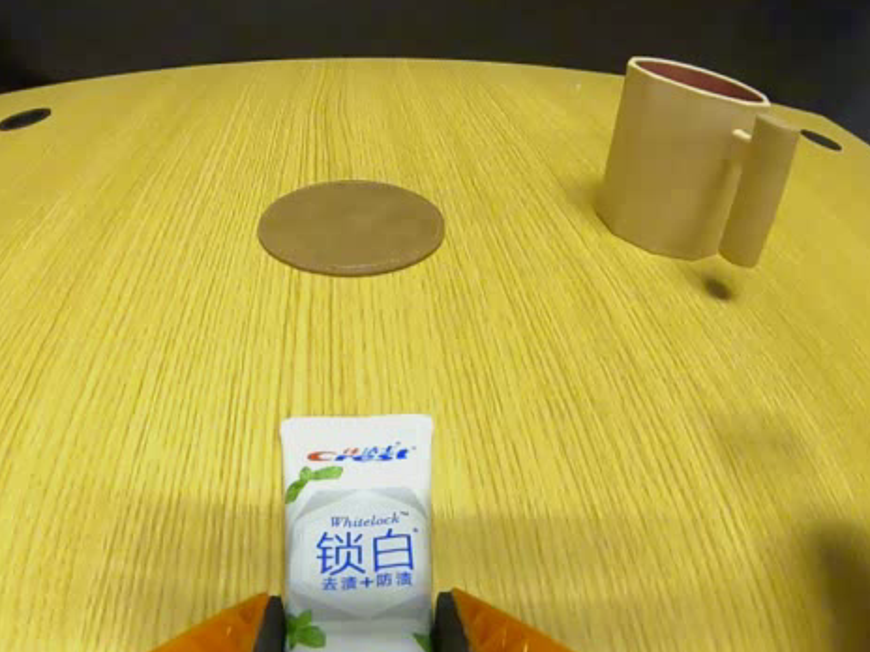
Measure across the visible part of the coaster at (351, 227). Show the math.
Actual size ≈ 9.0 cm
Opposite edges: (257, 228), (445, 228)
Apparent size = 445 − 257 = 188 px
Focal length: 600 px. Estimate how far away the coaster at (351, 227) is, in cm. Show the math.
Distance = focal length × actual size ÷ apparent size = 600 × 9.0 ÷ 188 = 28.7 cm
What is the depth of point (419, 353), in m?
0.214
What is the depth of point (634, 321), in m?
0.229
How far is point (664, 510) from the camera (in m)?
0.163
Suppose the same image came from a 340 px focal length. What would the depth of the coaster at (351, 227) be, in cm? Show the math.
Distance = focal length × actual size ÷ apparent size = 340 × 9.0 ÷ 188 = 16.3 cm
